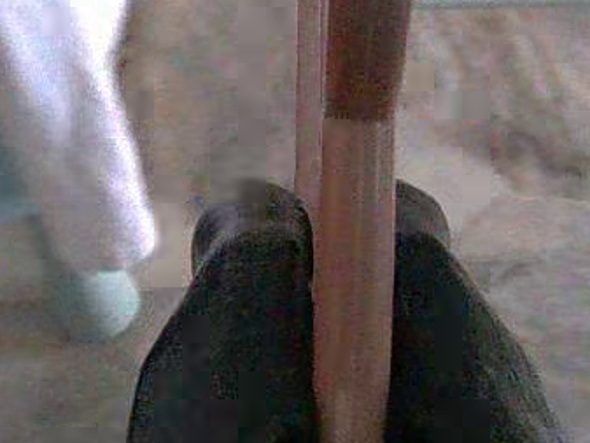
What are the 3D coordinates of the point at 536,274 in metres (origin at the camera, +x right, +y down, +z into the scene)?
(0.283, 0.061, 0.845)

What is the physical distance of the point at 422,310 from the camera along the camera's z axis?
0.065 meters

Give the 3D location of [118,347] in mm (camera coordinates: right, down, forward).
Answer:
(-188, 133, 756)

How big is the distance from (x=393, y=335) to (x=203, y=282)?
19 millimetres

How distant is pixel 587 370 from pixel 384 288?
0.809 meters

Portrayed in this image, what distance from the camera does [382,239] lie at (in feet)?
0.199

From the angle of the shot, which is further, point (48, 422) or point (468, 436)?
point (48, 422)

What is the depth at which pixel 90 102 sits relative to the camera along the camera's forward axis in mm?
347

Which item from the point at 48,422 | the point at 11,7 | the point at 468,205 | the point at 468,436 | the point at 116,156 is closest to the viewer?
the point at 468,436

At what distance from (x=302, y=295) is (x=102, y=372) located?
0.720 metres

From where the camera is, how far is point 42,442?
2.306 ft

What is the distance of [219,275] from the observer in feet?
0.228

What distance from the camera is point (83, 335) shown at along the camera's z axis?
750mm

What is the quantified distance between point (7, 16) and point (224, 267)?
0.869 ft

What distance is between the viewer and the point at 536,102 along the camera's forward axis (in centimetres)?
97.2

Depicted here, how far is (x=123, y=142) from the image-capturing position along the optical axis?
0.385 metres

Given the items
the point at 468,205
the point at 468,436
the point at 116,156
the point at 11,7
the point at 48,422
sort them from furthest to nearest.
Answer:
the point at 468,205 → the point at 48,422 → the point at 116,156 → the point at 11,7 → the point at 468,436

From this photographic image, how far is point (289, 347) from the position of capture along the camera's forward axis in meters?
0.062

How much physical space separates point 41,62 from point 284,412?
0.971 ft

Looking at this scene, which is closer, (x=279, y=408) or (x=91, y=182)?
(x=279, y=408)

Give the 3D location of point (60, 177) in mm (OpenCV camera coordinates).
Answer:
(-126, -23, 375)

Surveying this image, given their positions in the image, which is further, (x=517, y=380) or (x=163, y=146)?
(x=163, y=146)

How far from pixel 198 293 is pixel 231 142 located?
835 mm
